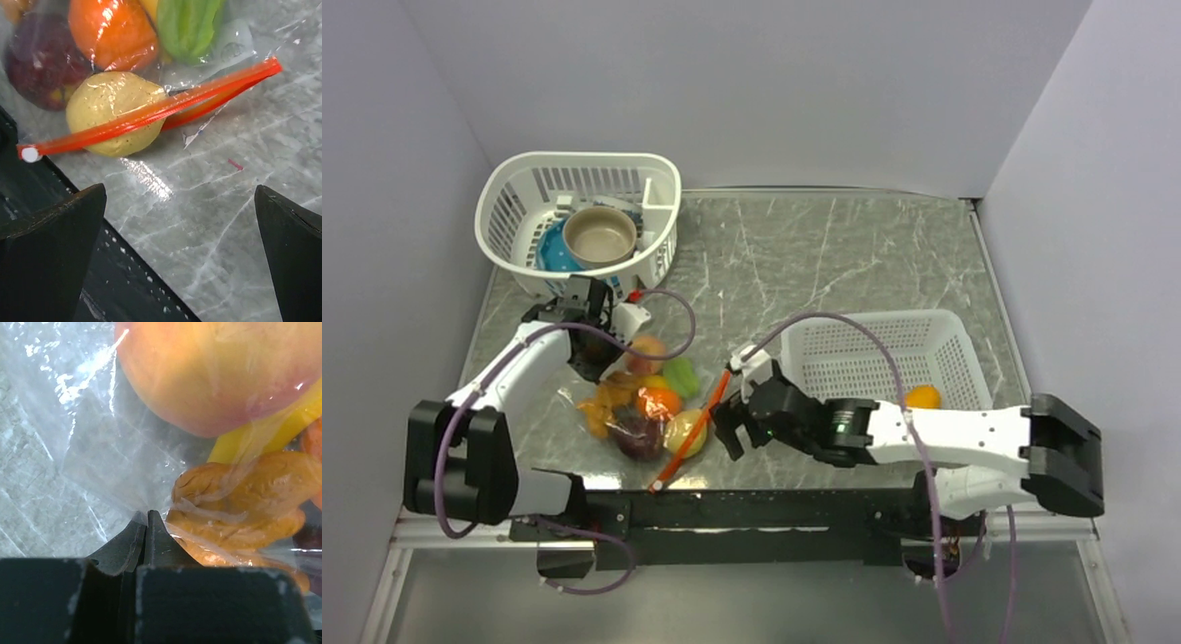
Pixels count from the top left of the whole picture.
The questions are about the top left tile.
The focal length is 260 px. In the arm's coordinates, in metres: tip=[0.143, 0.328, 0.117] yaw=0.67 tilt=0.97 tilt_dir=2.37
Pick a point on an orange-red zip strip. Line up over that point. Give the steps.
Orange-red zip strip: at (149, 114)
Where the gripper would land: (203, 187)
Error right in the image: about -0.034 m
Error up in the image: about 0.057 m
Image right, in the arm's axes = (cos(yaw), sin(yaw)) = (cos(0.67), sin(0.67)) = (0.784, 0.621)
Image up, in the arm's axes = (-sin(yaw), cos(yaw)) = (-0.621, 0.784)
Move = error right * image right + error up * image up = -0.034 * (0.784, 0.621) + 0.057 * (-0.621, 0.784) = (-0.062, 0.024) m
Target = tip + move = (0.143, 0.328) + (-0.062, 0.024) = (0.081, 0.352) m
Distance to move = sqrt((-0.062)^2 + 0.024^2) = 0.066 m
Already lined up (within 0.02 m)? 0.066 >= 0.02, so no
